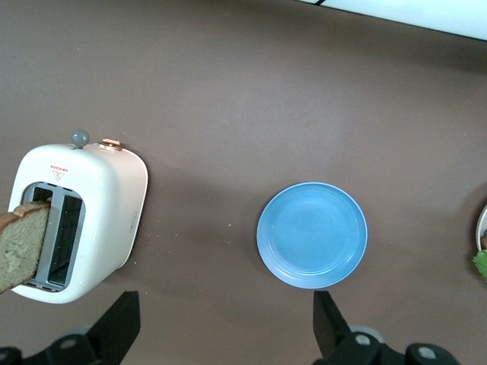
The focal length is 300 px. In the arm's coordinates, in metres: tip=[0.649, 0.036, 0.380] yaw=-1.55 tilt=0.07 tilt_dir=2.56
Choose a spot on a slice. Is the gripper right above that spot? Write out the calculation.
Slice: at (23, 226)
Where the gripper would land: (248, 189)
Gap right in the image ≈ -0.275 m
Gap up in the image ≈ -0.011 m
Image right, in the arm's axes = (cos(yaw), sin(yaw)) = (cos(-1.55), sin(-1.55)) = (0.021, -1.000)
Image up, in the arm's axes = (-sin(yaw), cos(yaw)) = (1.000, 0.021)
Move = gap right · image right + gap up · image up = -0.275 · (0.021, -1.000) + (-0.011) · (1.000, 0.021) = (-0.017, 0.275) m
Goal = tip + move = (0.649, 0.036) + (-0.017, 0.275) = (0.632, 0.311) m
Length of the move = √((-0.017)² + 0.275²) = 0.276 m
Lined up (within 0.02 m)? 0.276 ≥ 0.02, so no
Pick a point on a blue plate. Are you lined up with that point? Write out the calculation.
Blue plate: at (312, 228)
Where the gripper would land: (248, 189)
Gap right in the image ≈ 0.118 m
Gap up in the image ≈ -0.075 m
Image right, in the arm's axes = (cos(yaw), sin(yaw)) = (cos(-1.55), sin(-1.55)) = (0.021, -1.000)
Image up, in the arm's axes = (-sin(yaw), cos(yaw)) = (1.000, 0.021)
Move = gap right · image right + gap up · image up = 0.118 · (0.021, -1.000) + (-0.075) · (1.000, 0.021) = (-0.073, -0.120) m
Goal = tip + move = (0.649, 0.036) + (-0.073, -0.120) = (0.576, -0.084) m
Length of the move = √((-0.073)² + (-0.120)²) = 0.140 m
Lined up (within 0.02 m)? 0.140 ≥ 0.02, so no
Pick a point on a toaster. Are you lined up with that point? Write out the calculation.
Toaster: at (93, 184)
Where the gripper would land: (248, 189)
Gap right in the image ≈ -0.200 m
Gap up in the image ≈ 0.035 m
Image right, in the arm's axes = (cos(yaw), sin(yaw)) = (cos(-1.55), sin(-1.55)) = (0.021, -1.000)
Image up, in the arm's axes = (-sin(yaw), cos(yaw)) = (1.000, 0.021)
Move = gap right · image right + gap up · image up = -0.200 · (0.021, -1.000) + 0.035 · (1.000, 0.021) = (0.031, 0.201) m
Goal = tip + move = (0.649, 0.036) + (0.031, 0.201) = (0.680, 0.237) m
Length of the move = √(0.031² + 0.201²) = 0.203 m
Lined up (within 0.02 m)? 0.203 ≥ 0.02, so no
